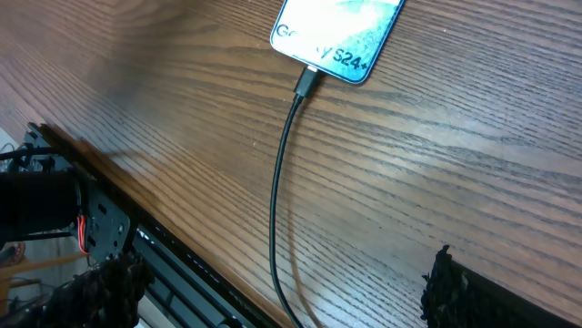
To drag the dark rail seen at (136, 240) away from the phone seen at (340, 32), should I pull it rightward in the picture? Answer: No
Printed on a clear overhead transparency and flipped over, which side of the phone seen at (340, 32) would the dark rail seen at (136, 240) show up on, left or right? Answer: Right
